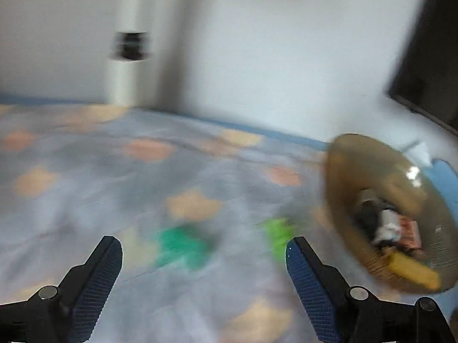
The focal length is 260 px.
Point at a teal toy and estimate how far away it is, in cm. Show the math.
Location: (179, 242)
Opposite edges: (161, 246), (210, 251)
Size in pixels = sqrt((210 - 161)^2 + (251 - 246)^2) = 49 px
Physical size ≈ 4.8 cm
Distance = focal length * physical size / size in pixels = 260 * 4.8 / 49 = 25.5 cm
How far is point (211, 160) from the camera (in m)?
0.344
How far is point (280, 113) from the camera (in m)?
0.420
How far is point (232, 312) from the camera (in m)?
0.207
